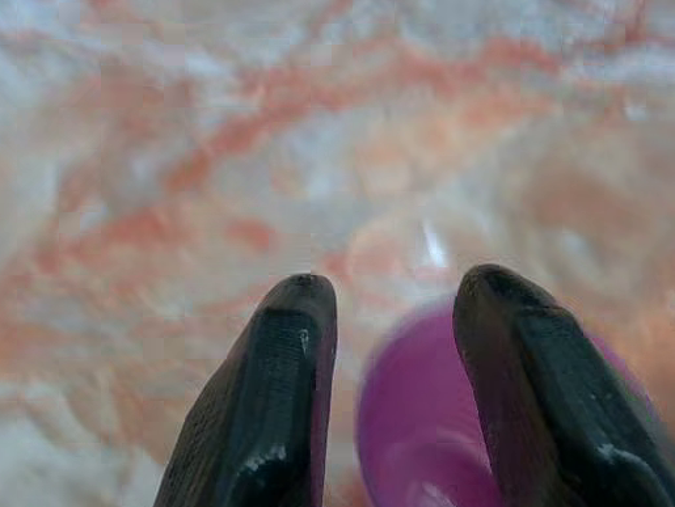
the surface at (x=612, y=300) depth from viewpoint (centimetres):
25.4
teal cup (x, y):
not in frame
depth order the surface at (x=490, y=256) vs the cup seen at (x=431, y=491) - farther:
surface at (x=490, y=256)
